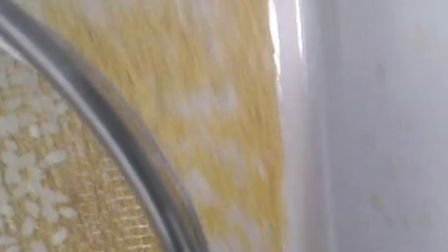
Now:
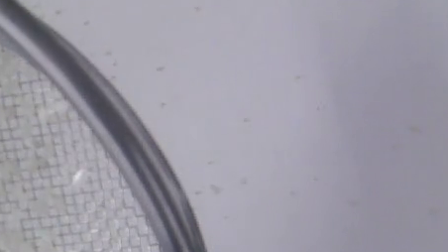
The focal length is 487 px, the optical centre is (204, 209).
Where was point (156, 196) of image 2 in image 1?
moved
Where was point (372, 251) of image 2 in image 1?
out of view
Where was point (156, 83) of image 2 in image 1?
out of view
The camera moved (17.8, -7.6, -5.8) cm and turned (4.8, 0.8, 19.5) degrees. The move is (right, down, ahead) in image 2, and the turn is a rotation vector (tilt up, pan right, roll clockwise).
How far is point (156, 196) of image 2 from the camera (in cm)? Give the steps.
Match in image 1: it moved, so can't triangulate
Depth ≈ 8.8 cm
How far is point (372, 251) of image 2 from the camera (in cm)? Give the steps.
Match in image 1: out of view, so can't triangulate
Depth ≈ 20.7 cm
